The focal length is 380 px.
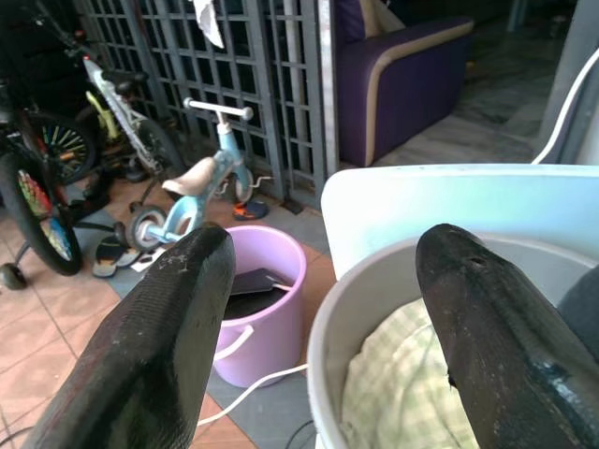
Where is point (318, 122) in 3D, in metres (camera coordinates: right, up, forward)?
(0.054, 0.341, 1.260)

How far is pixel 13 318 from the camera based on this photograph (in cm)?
114.3

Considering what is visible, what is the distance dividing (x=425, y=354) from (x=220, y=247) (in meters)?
0.382

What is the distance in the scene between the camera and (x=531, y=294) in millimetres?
65

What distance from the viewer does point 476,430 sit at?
7.3cm

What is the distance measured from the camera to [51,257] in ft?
3.650

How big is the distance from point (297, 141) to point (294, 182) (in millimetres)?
176

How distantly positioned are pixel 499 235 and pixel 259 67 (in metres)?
1.030

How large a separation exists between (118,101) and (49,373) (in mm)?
1029

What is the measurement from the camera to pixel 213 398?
0.910m

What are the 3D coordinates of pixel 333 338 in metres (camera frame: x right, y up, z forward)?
(0.032, -0.117, 0.390)

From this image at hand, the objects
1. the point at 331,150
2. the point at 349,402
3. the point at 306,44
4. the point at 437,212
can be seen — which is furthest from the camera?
the point at 331,150

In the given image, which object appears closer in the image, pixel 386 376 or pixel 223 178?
pixel 386 376

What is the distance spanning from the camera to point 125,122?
1582mm

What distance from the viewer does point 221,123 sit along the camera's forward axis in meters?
1.343

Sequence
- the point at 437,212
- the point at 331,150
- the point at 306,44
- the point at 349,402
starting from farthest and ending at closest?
the point at 331,150 → the point at 306,44 → the point at 437,212 → the point at 349,402

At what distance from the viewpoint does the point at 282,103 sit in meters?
1.309

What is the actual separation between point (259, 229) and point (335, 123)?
0.601 metres

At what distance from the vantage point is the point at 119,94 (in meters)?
1.410

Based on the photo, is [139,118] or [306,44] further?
[139,118]

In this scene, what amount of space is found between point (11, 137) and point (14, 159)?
0.396ft

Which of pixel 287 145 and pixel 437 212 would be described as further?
pixel 287 145

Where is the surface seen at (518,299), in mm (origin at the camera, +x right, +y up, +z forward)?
(37, -13, 64)
